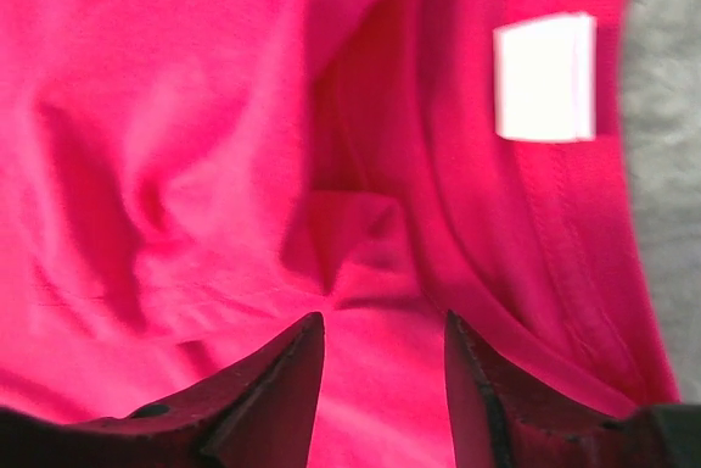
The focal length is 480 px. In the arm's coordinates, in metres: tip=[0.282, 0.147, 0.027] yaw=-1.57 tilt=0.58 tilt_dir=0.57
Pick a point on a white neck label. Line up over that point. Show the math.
White neck label: at (544, 76)
Going straight down, the gripper lands at: (396, 306)
Gap right in the image ≈ 0.041 m
Gap up in the image ≈ 0.072 m
Image right, in the arm's axes = (cos(yaw), sin(yaw)) = (cos(-1.57), sin(-1.57)) = (0.001, -1.000)
Image up, in the arm's axes = (-sin(yaw), cos(yaw)) = (1.000, 0.001)
Move = gap right * image right + gap up * image up = 0.041 * (0.001, -1.000) + 0.072 * (1.000, 0.001) = (0.072, -0.041) m
Target = tip + move = (0.282, 0.147) + (0.072, -0.041) = (0.354, 0.106) m
Distance to move = sqrt(0.072^2 + (-0.041)^2) = 0.083 m
Lined up to begin with (within 0.02 m)? 0.083 >= 0.02, so no
